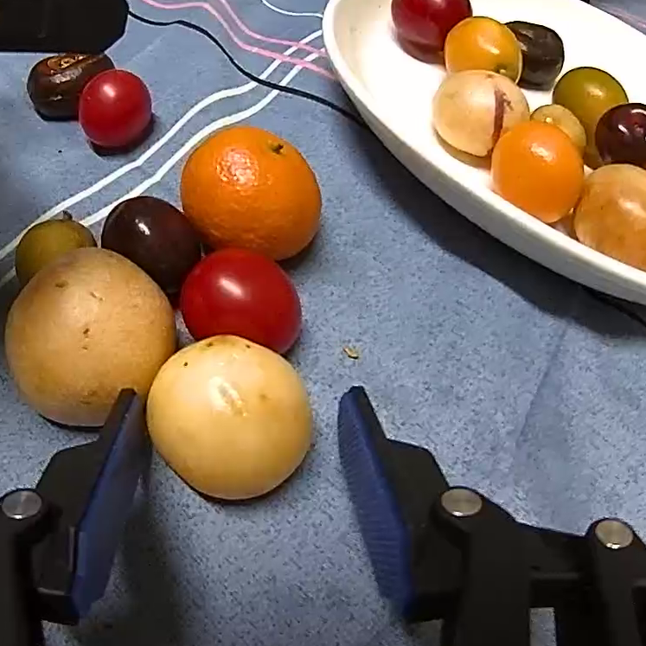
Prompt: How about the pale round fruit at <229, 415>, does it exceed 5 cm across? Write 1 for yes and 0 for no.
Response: 0

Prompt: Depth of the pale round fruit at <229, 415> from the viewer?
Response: roughly 10.8 cm

